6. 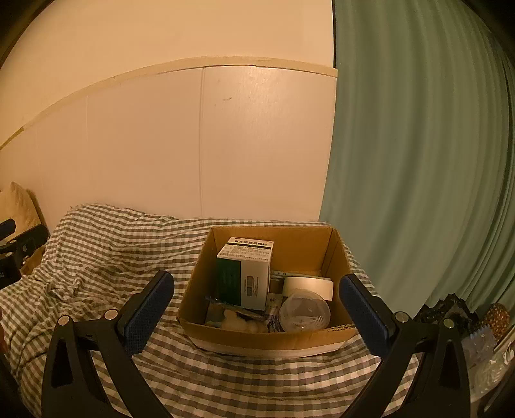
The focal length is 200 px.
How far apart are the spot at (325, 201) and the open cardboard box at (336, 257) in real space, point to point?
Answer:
roughly 23.8 centimetres
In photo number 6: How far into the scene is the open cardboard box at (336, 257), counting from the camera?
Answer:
Close to 29.4 centimetres.
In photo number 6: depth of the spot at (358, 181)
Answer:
Maybe 47.9 centimetres.
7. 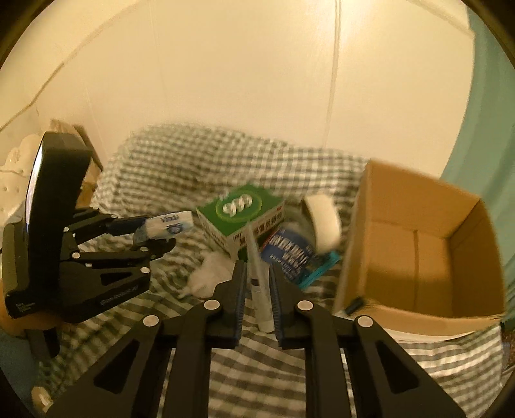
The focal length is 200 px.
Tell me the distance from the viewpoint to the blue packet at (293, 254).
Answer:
Somewhere near 21.5 centimetres.
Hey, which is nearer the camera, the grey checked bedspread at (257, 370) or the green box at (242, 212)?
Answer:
Should be the grey checked bedspread.
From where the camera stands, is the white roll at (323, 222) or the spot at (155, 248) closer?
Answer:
Closer: the spot at (155, 248)
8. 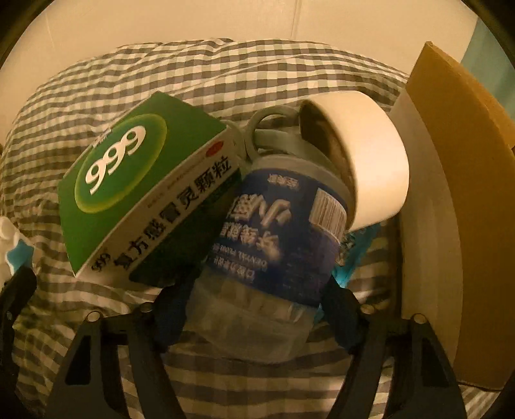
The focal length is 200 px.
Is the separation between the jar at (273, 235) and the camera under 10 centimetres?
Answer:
Yes
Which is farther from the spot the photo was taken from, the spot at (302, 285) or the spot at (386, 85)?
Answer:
Probably the spot at (386, 85).
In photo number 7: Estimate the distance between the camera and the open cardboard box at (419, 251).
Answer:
Maybe 21.2 centimetres.
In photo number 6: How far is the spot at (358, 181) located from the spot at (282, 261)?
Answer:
Best guess: 31.1 centimetres.
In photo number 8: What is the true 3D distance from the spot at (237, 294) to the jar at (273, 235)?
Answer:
Around 2.4 centimetres, point to point.
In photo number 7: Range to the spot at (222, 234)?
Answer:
21.8 centimetres, roughly.
